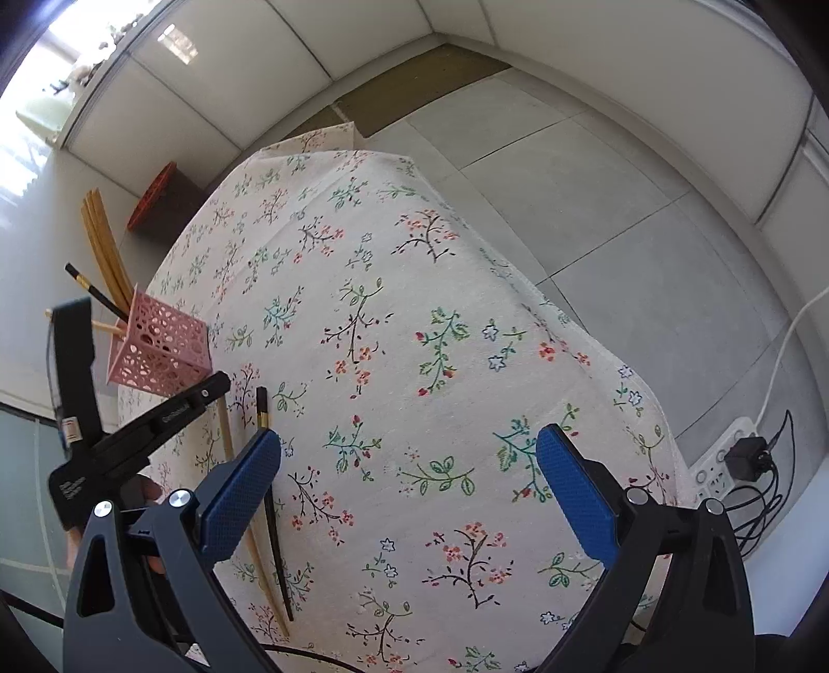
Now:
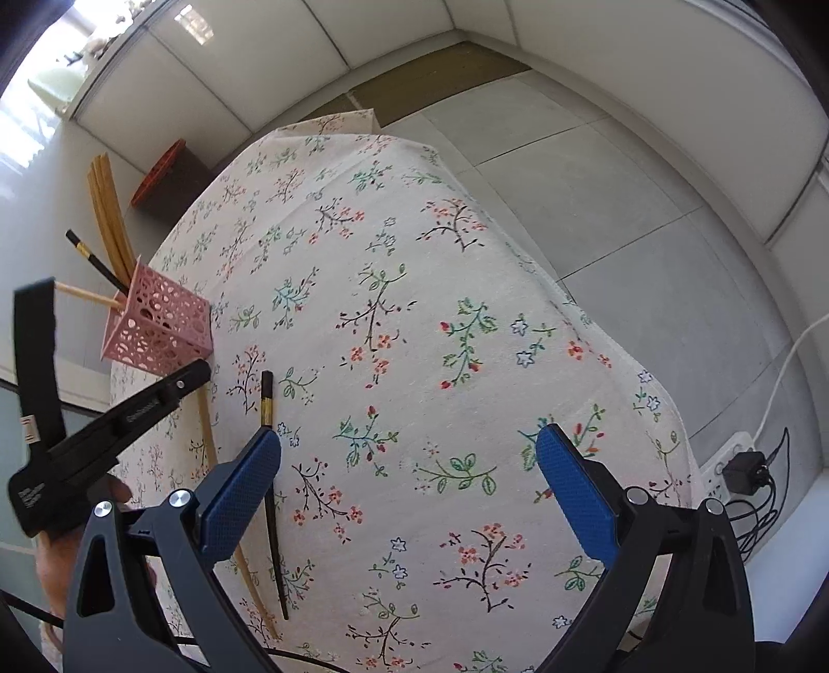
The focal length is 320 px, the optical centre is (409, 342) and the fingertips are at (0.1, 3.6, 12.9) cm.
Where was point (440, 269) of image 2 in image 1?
[414, 281]
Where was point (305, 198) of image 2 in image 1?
[289, 218]
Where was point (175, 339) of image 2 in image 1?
[175, 361]
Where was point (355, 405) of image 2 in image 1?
[341, 415]
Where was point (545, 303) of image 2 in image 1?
[516, 307]
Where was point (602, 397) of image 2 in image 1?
[576, 396]
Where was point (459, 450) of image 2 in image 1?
[438, 453]
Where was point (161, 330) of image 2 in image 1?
[162, 353]
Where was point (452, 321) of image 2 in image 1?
[426, 330]
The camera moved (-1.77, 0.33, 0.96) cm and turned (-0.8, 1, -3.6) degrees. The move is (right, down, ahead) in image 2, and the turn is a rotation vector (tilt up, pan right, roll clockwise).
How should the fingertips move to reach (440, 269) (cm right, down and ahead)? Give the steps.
Match in image 1: (414, 281)
Lens distortion: small
Without the rotation = (414, 281) rotated by (0.8, -1, 3.6) degrees = (412, 277)
Shift in x = 412 − 440 = -28 px
Pixels from centre = 412 − 409 = 3 px
Depth = (focal length × move right − pixels from centre × move ahead) / shift = (320 × (-1.77) − 3 × 0.96) / (-28) = (-566.4 − 2.88) / (-28) = -569.28 / (-28) = 20.3 cm
Right of the camera = (x − centre x) × depth / focal length = (440 − 409) × 20.3 / 320 = 2.0 cm
Down from the camera = (y − centre y) × depth / focal length = (269 − 342) × 20.3 / 320 = -4.6 cm
From the fingertips = (right, down, depth) − fingertips = (2.0, -4.6, 20.3) − (0.1, 3.6, 12.9) = (1.9, -8.2, 7.4) cm
Between the fingers? no
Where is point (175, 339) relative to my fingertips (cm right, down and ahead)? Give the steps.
Match in image 1: (175, 361)
Lens distortion: too large to triangulate
Depth ≈ 23.1 cm
Right of the camera ≈ -21.0 cm
Down from the camera ≈ -0.2 cm
From the fingertips = (right, down, depth) − fingertips = (-21.0, -0.2, 23.1) − (0.1, 3.6, 12.9) = (-21.1, -3.8, 10.2) cm
Between the fingers? no
